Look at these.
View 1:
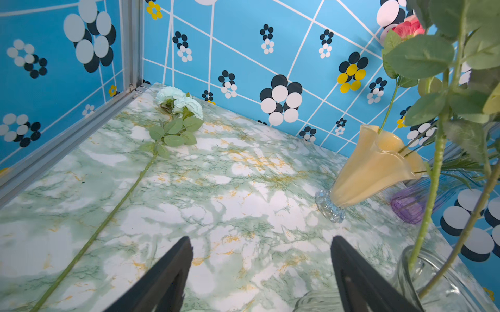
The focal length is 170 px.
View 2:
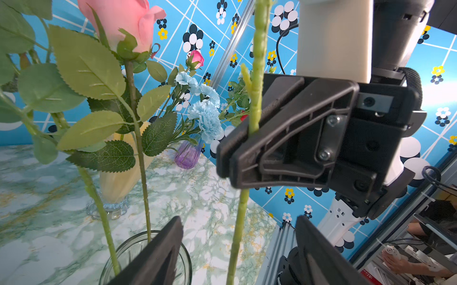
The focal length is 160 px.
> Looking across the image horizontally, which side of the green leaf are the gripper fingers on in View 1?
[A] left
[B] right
A
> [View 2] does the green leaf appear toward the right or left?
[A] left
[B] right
A
